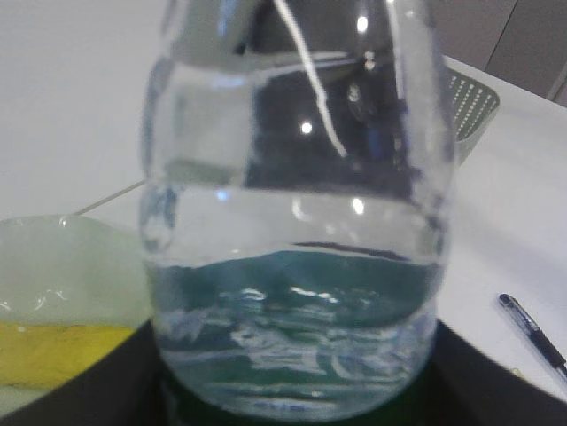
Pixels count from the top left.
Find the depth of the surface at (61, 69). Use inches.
Approx. 23.4 inches.
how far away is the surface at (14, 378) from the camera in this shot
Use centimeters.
Approx. 27.9 centimeters.
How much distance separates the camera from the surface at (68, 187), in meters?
Approx. 0.440 meters.
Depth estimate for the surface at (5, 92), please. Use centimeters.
Approx. 54.5 centimeters.
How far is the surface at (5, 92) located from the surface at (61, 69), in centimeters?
Approx. 7.9 centimeters.
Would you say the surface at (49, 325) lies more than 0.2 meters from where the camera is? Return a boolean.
True
